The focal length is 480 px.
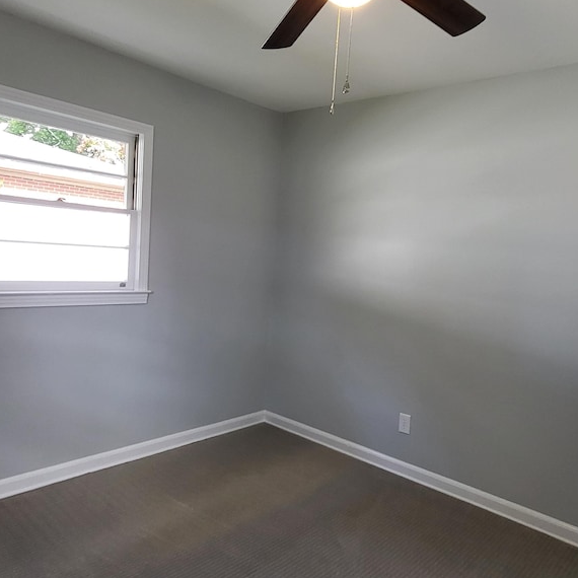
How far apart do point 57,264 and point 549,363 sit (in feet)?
9.25

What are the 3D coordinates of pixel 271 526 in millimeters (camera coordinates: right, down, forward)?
(-92, 1245, 2462)

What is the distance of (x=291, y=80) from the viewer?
3092 mm

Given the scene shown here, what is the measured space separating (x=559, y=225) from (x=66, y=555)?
291 centimetres

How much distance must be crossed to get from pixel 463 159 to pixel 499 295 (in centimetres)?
85

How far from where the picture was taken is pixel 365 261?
10.9ft

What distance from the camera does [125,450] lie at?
3.11 m

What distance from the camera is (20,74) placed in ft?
8.26

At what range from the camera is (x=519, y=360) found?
2.64m

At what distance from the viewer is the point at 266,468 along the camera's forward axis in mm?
3132

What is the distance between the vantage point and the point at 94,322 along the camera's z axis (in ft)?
9.60

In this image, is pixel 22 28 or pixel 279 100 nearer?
pixel 22 28

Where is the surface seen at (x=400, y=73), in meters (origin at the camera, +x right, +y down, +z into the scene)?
(0.65, -1.26, 2.81)

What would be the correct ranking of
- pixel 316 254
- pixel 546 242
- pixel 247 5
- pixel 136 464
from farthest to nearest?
pixel 316 254
pixel 136 464
pixel 546 242
pixel 247 5

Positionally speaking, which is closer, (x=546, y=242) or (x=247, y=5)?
(x=247, y=5)

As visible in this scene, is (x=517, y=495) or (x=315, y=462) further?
(x=315, y=462)

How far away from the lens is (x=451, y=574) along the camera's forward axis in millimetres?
2145

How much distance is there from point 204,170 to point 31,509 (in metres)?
2.30

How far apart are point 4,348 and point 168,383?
42.3 inches

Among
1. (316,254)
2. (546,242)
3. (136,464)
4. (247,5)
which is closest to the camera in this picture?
(247,5)

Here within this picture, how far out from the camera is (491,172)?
2.75 m

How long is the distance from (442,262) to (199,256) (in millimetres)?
1668

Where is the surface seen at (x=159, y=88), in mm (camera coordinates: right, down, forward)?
(-824, -1277, 3076)
